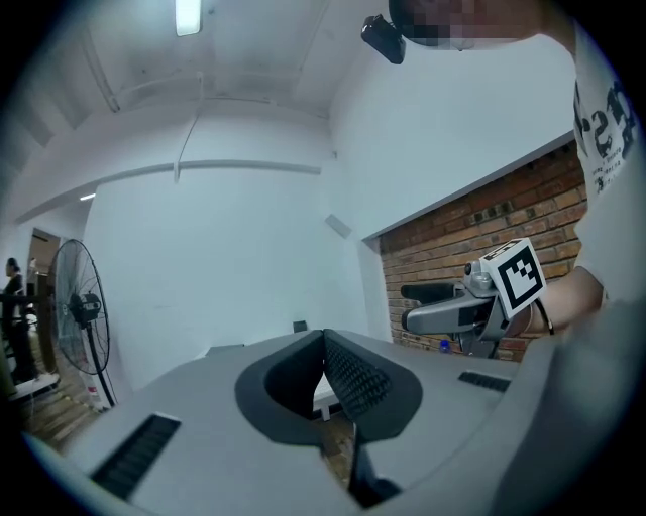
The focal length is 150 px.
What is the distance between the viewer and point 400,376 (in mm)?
50

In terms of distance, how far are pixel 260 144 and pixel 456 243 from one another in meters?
1.752

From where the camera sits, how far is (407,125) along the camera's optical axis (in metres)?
0.716

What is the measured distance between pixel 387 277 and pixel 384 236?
13.80 inches

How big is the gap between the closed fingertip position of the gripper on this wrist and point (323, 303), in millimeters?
1123

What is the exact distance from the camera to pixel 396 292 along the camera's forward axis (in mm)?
1126

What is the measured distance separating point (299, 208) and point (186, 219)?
3.043 feet

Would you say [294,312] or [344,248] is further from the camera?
[344,248]

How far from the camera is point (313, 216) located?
4.323ft

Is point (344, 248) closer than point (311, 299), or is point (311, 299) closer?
point (311, 299)

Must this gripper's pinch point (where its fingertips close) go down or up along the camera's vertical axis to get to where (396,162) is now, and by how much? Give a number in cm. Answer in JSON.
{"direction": "up", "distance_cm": 68.4}

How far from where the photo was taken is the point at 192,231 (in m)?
0.927

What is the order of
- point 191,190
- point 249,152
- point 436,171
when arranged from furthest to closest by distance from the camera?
point 249,152
point 191,190
point 436,171

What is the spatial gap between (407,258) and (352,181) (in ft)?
2.687

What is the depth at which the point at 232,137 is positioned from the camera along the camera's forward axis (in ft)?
3.635

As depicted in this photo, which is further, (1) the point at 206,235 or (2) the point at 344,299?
(2) the point at 344,299

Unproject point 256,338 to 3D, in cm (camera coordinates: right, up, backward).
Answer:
(-47.3, -57.4, -96.0)

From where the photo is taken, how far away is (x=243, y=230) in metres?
1.074

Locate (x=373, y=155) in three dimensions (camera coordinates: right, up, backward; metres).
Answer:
(0.393, 0.798, -1.027)

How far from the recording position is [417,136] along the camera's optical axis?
2.225 feet

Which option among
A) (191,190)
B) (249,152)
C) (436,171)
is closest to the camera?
(436,171)

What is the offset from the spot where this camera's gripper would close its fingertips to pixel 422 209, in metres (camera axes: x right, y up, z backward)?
(0.545, 0.326, -0.635)

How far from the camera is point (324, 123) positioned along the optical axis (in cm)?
157.0

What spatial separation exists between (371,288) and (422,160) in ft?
3.180

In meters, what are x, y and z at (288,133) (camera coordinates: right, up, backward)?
(-0.376, 1.328, -1.338)

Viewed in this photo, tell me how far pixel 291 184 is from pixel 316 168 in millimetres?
317

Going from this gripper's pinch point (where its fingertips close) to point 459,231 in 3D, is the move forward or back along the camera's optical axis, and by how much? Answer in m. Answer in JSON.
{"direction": "forward", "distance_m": 0.560}
